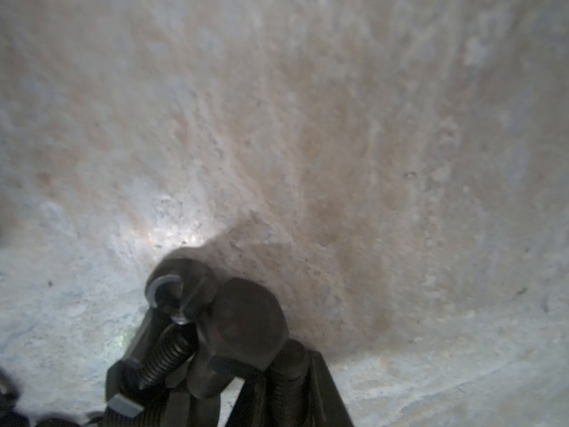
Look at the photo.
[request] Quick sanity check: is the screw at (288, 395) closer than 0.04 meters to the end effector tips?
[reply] yes
